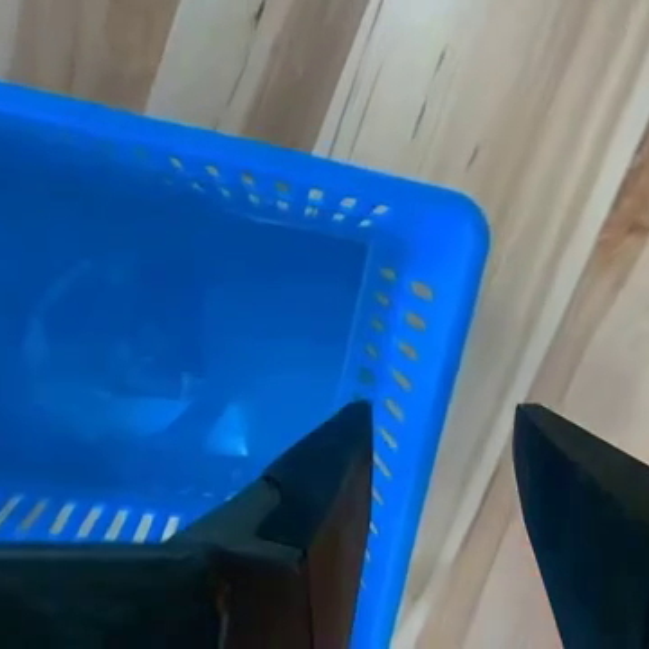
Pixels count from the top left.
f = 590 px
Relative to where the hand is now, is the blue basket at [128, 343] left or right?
left
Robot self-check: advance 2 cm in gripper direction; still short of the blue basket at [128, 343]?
yes
